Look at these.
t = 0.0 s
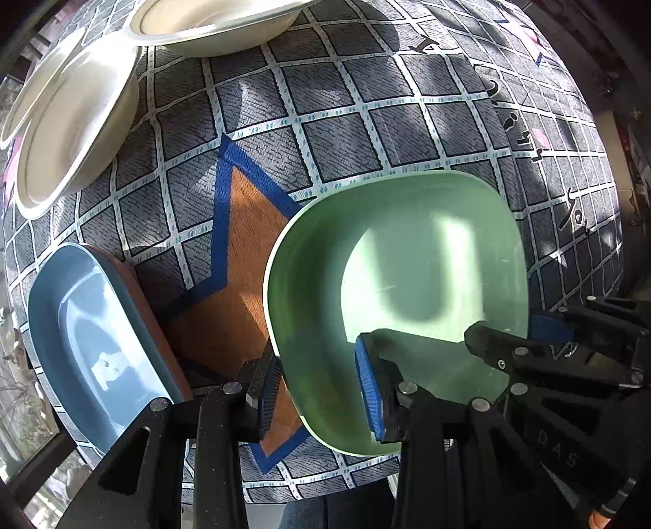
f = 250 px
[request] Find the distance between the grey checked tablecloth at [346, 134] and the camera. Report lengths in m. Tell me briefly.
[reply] Roughly 0.128 m.
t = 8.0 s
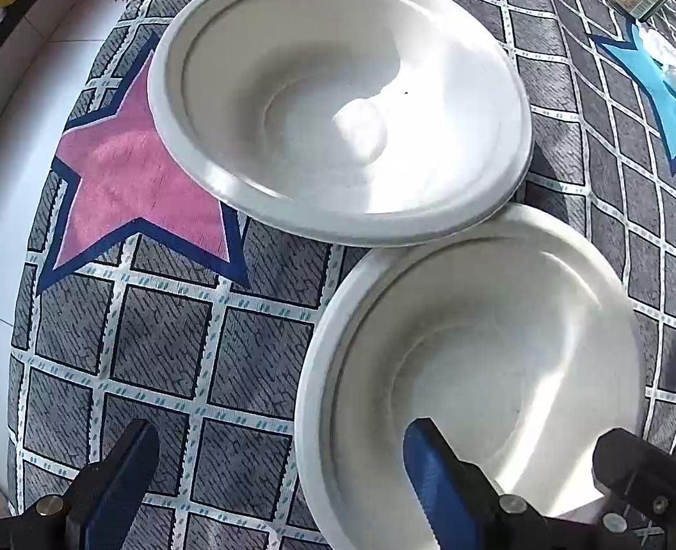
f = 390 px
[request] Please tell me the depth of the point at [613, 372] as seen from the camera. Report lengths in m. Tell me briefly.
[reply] The depth is 0.132 m.
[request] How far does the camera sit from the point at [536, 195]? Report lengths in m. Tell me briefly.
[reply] Estimated at 0.175 m.
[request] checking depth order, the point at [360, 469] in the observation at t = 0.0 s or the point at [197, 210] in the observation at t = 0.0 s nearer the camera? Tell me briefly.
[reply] It looks like the point at [197, 210] in the observation at t = 0.0 s is nearer.
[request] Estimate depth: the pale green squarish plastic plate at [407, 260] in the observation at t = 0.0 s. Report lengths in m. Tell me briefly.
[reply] 0.128 m or so.
